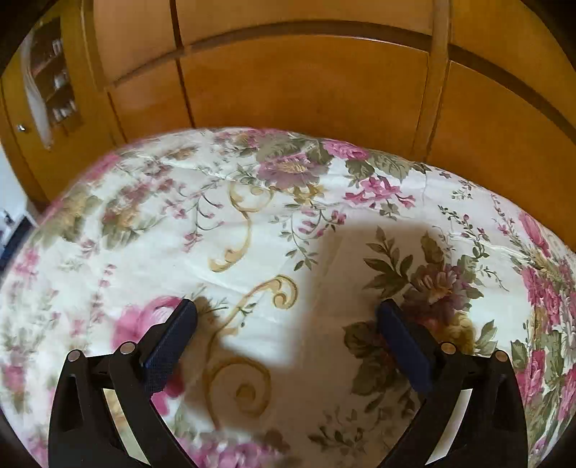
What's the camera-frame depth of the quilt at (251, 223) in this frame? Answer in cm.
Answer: It's 13.4 cm away.
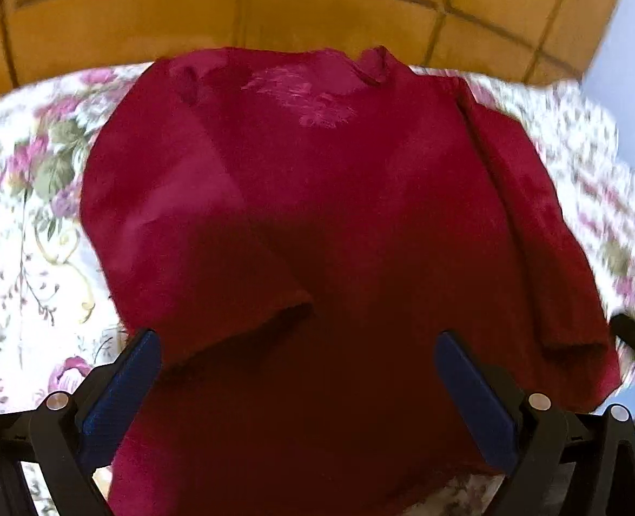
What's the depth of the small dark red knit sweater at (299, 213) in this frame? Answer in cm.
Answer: It's 22.8 cm away.
